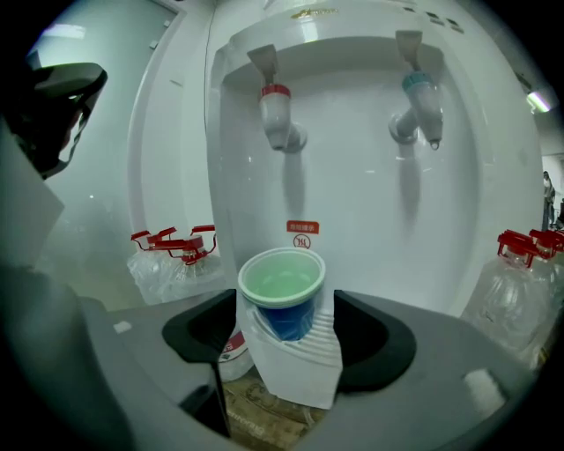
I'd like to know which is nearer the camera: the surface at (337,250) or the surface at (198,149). The surface at (337,250)
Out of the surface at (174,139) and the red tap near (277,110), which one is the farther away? The surface at (174,139)
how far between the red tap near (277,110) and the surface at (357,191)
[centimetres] 9.7 cm
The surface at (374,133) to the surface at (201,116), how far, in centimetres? 75.4 cm
